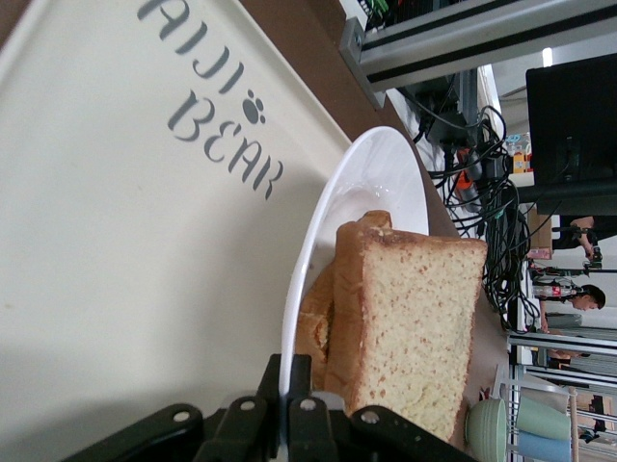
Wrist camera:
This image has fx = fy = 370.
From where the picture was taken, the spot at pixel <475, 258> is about 21.8 centimetres away.
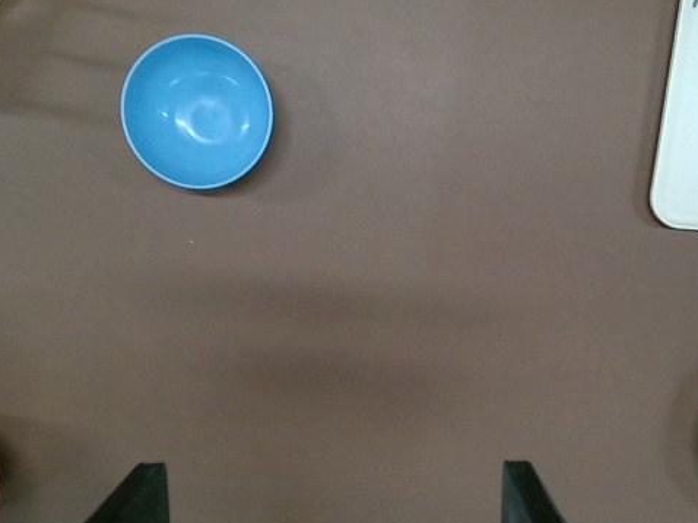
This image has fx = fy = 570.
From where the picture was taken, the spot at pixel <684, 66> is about 54.4 centimetres away.
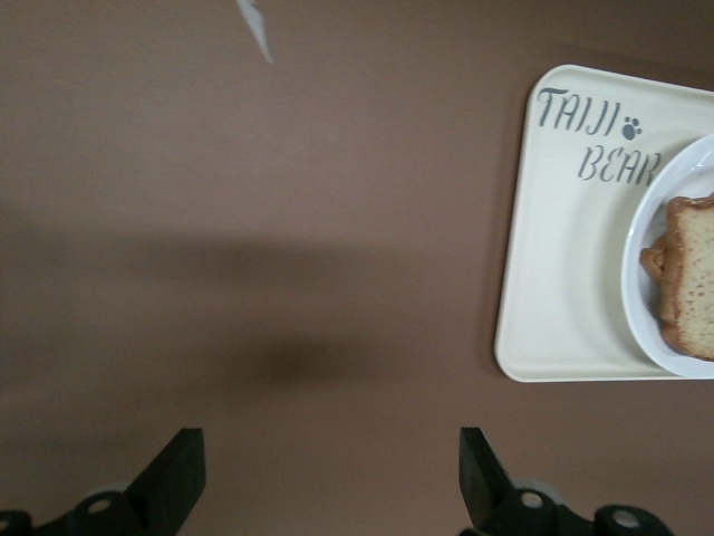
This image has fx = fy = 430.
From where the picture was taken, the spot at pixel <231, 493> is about 34.3 centimetres away.
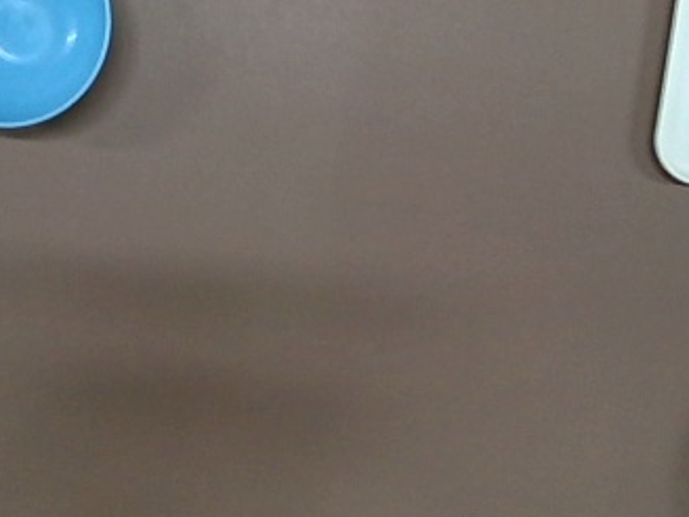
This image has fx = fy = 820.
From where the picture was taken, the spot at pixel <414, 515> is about 63.2 centimetres away.
